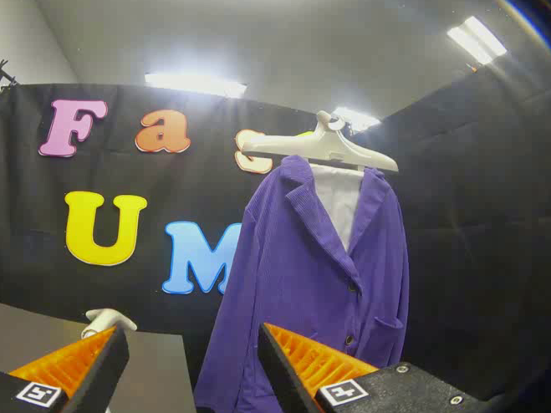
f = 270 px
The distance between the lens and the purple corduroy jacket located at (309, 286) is 47.1 centimetres.
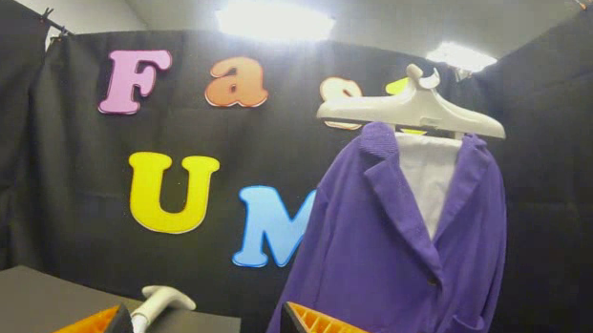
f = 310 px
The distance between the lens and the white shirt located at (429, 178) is 50.2 centimetres.
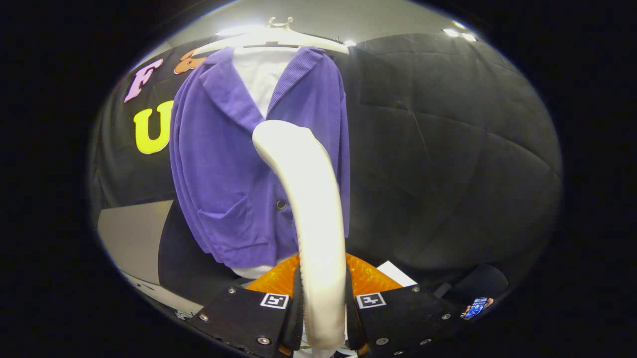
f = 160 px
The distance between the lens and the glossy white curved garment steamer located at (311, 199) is 10.9 centimetres.
